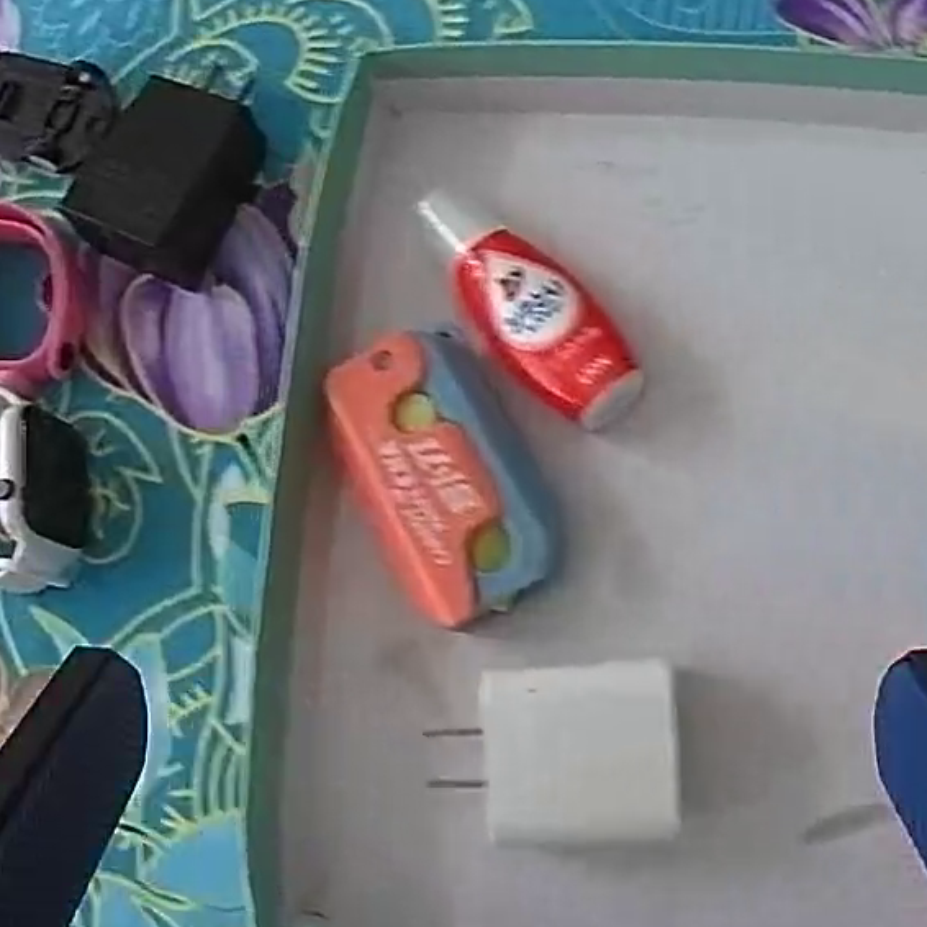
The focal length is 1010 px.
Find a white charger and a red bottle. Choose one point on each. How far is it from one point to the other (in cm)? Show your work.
White charger: at (583, 749), depth ≈ 20.6 cm
Red bottle: at (547, 310), depth ≈ 24.3 cm
Offset across the image ≈ 9.7 cm
Depth offset = 24.3 - 20.6 = 3.7 cm
Straight-line distance = √(offset across the image² + depth offset²) = √(9.7² + 3.7²) = 10.4 cm
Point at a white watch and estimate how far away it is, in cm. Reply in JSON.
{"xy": [10, 487], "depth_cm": 23.4}
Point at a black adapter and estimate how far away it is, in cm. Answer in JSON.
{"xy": [166, 177], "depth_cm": 26.4}
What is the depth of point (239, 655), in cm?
24.7
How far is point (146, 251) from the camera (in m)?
0.263
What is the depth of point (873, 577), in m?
0.235
